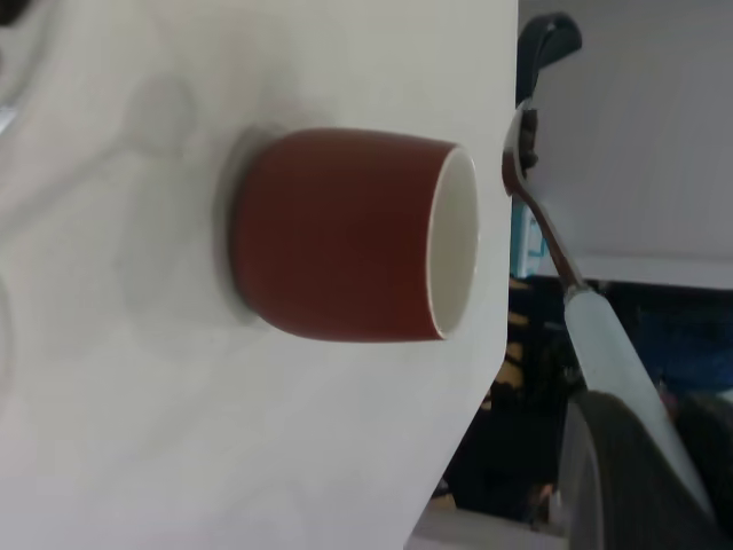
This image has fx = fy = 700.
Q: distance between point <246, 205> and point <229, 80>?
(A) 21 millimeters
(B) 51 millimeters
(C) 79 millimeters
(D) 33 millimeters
B
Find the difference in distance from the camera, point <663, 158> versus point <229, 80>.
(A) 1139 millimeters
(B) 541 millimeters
A
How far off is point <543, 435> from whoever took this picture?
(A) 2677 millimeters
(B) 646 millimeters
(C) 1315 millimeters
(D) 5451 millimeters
A
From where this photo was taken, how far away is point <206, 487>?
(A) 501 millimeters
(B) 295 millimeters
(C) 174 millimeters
B
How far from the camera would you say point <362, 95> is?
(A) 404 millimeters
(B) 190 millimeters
A
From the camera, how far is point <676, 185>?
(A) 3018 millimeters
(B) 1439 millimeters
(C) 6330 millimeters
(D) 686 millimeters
B
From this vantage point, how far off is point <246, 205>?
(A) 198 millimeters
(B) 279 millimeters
B
